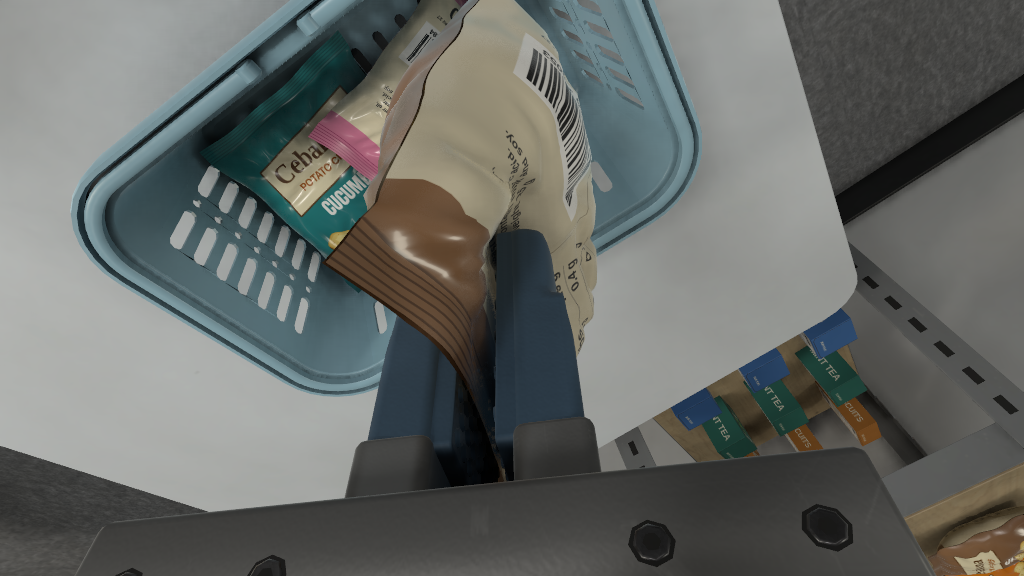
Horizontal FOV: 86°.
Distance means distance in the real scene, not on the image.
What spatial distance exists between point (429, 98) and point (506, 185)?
0.019 m

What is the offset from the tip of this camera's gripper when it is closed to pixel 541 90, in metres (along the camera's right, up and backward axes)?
(0.010, 0.044, 0.015)

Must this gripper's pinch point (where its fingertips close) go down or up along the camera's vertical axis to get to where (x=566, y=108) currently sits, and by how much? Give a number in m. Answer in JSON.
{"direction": "up", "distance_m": 0.042}

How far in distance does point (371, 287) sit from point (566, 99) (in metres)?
0.076

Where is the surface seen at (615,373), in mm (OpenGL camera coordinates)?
(112, -92, -597)

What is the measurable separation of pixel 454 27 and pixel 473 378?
0.262 feet

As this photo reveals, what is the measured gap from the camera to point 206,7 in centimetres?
30.2

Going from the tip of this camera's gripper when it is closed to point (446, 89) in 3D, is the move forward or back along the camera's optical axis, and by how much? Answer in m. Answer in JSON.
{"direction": "back", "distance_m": 0.034}

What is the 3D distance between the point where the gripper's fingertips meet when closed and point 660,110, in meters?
0.189

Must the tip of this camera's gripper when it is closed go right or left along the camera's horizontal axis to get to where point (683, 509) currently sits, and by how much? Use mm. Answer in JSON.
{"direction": "right", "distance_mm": 22}

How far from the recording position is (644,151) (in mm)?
317

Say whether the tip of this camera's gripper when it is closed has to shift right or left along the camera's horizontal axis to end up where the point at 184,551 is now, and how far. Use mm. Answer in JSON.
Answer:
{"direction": "left", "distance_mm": 36}

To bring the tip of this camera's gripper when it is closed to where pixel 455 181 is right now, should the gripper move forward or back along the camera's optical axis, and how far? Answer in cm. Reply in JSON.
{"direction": "back", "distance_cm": 5.2}

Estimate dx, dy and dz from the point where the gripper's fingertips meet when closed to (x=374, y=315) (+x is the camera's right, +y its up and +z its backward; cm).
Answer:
(-8.9, -1.6, -23.8)

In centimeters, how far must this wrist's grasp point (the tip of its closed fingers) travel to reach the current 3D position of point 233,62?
16.1

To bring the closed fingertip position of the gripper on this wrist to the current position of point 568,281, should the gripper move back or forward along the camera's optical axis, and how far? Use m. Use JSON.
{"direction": "forward", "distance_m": 0.018}

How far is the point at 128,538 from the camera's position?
0.069 metres

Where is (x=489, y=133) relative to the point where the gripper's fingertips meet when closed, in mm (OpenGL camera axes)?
(-1, 30, 34)

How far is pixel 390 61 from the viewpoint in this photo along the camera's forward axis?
301mm

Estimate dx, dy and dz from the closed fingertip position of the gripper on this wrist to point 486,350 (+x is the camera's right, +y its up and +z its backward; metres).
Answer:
(-0.001, -0.009, 0.035)
